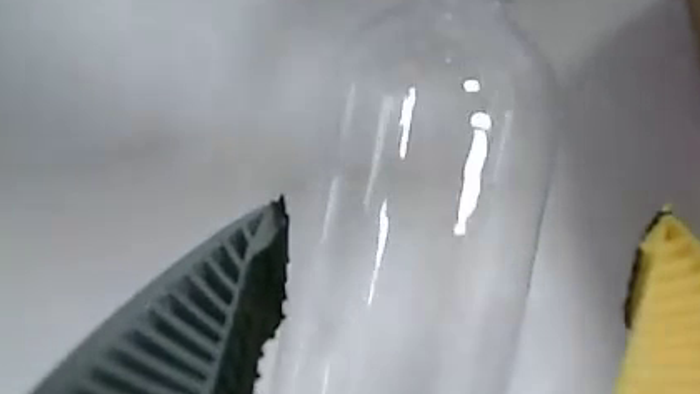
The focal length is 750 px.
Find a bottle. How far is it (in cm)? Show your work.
Position in the image: (395, 364)
Endpoints: (321, 219), (532, 260)
Apparent span = √((532 - 321)² + (260 - 219)²) = 215 px
Actual span ≈ 4.6 cm
Distance = focal length · actual span / apparent span = 750 · 4.6 / 215 = 16.0 cm
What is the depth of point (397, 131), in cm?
16.3
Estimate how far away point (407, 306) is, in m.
0.161
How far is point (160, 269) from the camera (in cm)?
16.7
